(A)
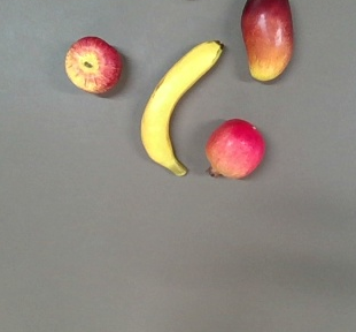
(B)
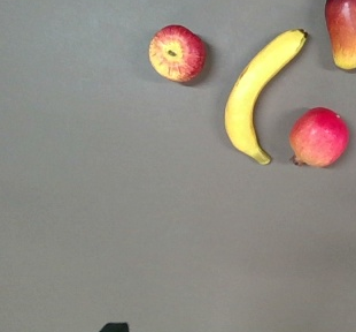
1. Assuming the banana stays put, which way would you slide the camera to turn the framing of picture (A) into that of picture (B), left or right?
Left
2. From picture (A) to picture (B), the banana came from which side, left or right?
Left
